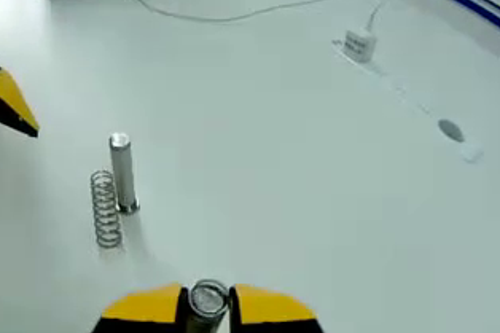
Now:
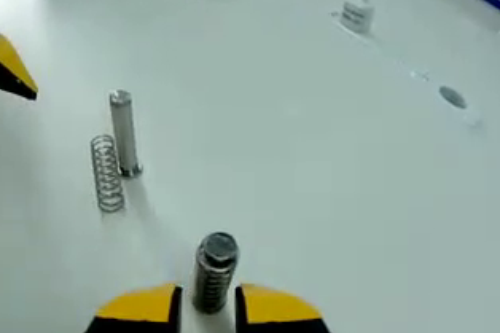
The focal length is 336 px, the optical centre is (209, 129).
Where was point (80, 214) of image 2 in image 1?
[79, 247]
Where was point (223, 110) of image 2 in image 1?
[222, 146]
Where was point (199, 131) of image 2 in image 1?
[197, 167]
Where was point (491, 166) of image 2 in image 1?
[485, 202]
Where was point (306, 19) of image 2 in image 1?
[309, 48]
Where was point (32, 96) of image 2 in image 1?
[33, 133]
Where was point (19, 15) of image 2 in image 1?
[25, 31]
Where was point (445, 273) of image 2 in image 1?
[430, 312]
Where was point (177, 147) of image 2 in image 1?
[175, 183]
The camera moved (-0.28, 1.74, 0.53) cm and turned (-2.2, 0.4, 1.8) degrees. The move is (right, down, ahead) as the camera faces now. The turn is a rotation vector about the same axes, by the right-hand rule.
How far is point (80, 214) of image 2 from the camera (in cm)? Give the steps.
Match in image 1: (79, 247)
Lens distortion: too large to triangulate
Depth by eye ≈ 18.0 cm
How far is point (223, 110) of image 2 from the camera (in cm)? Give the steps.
Match in image 1: (222, 146)
Lens distortion: small
Without the rotation = (222, 146) rotated by (2.2, -0.4, -1.8) degrees = (220, 133)
Parallax in y = 133 - 110 = 23 px
Pixels from centre = 133 - 129 = 4 px
Depth = (focal length · move down - pixels from centre · move ahead) / parallax = (336 · 1.74 - 4 · 0.53) / 23 = (584.64 - 2.12) / 23 = 582.52 / 23 = 25.3 cm
